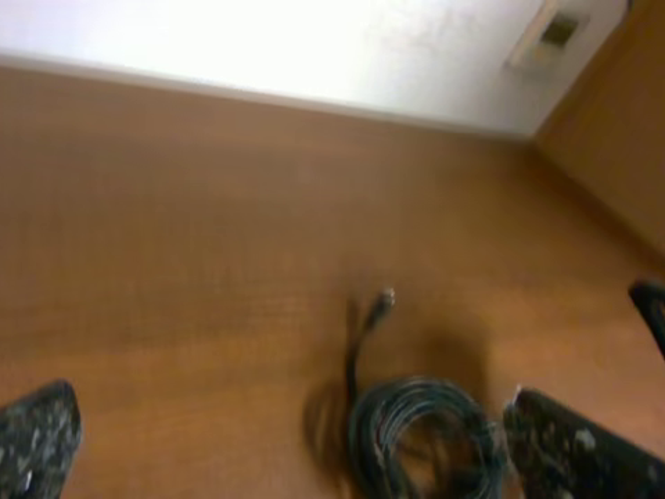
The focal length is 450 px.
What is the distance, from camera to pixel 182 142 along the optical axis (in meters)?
0.531

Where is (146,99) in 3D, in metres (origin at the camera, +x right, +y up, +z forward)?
(-0.242, 0.195, 0.566)

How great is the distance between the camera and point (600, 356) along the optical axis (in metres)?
0.561

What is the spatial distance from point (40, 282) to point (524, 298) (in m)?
0.533

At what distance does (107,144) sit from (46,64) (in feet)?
0.564

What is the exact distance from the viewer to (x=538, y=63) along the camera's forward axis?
908 mm

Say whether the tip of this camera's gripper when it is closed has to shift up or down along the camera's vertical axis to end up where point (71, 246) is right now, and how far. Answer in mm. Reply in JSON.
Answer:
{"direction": "up", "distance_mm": 37}

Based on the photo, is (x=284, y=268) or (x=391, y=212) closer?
(x=284, y=268)

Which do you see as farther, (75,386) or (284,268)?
(284,268)

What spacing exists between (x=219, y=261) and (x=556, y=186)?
0.766m

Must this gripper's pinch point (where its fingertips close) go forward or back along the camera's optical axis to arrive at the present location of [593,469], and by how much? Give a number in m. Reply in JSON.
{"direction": "back", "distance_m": 0.021}

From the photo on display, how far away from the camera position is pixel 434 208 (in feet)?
2.165

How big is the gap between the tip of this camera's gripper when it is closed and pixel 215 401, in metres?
0.252

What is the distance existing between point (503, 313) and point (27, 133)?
0.559 meters

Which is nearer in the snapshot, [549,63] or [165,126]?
[165,126]

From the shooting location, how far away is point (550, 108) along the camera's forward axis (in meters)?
1.043

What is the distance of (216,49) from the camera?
0.623 m

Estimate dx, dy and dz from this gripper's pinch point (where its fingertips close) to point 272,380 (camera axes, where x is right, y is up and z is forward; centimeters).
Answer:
(-4.1, -7.0, 25.8)

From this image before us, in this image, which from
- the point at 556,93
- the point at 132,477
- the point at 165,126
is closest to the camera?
the point at 132,477

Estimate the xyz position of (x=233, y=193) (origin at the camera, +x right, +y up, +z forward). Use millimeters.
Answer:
(-112, 63, 501)

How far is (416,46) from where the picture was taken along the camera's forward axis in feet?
2.517

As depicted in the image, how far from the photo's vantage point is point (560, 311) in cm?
59.9

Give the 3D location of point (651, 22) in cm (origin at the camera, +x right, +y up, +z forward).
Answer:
(59.8, 42.5, 87.9)

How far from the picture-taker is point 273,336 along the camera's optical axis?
384mm

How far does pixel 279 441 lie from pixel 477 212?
505 mm

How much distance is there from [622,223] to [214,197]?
2.734 feet

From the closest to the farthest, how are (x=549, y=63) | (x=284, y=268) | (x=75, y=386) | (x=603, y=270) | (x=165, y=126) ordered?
(x=75, y=386), (x=284, y=268), (x=165, y=126), (x=603, y=270), (x=549, y=63)
